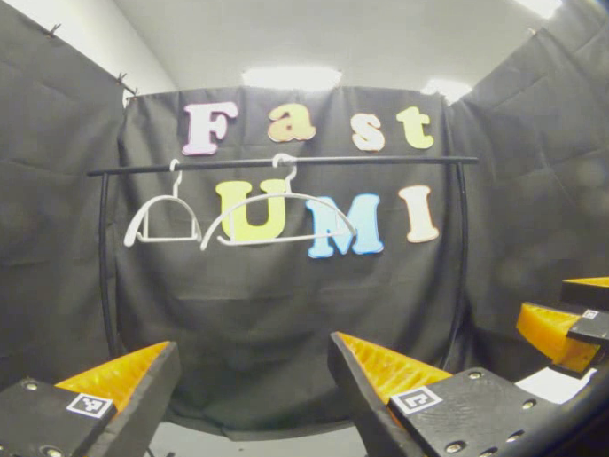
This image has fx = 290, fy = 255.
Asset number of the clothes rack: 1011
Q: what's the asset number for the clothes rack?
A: The clothes rack's asset number is 1011.
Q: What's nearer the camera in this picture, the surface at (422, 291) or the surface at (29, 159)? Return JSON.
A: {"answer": "surface at (29, 159)"}
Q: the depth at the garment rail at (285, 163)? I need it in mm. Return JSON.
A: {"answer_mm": 605}
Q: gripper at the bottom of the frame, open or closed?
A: open
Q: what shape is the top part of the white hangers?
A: curved, like an arch
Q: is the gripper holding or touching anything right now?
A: no, nothing
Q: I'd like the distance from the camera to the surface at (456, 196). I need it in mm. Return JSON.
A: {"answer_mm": 1202}
